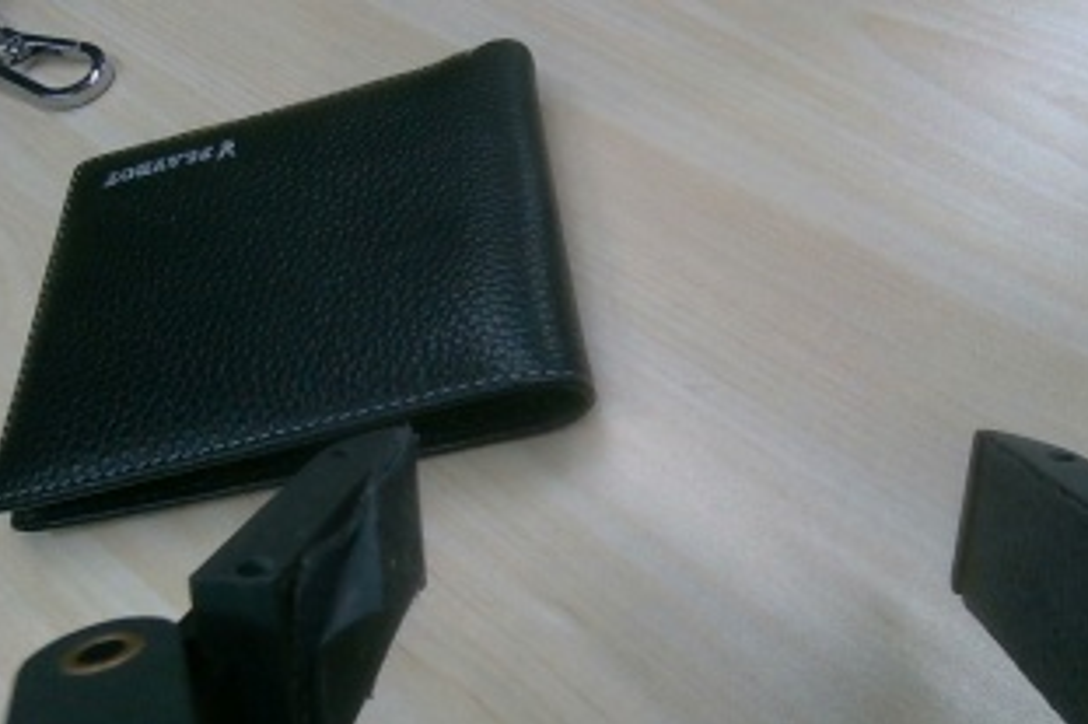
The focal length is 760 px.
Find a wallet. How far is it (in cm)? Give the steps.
Location: (306, 288)
Edge pixels: (31, 332), (556, 229)
Size in the image = √((556 - 31)² + (332 - 229)²) = 535 px
Actual size ≈ 11.3 cm
Depth = focal length · actual size / size in the image = 760 · 11.3 / 535 = 16.1 cm
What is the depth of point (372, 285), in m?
0.149
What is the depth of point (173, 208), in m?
0.169
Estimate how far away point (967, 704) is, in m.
0.121
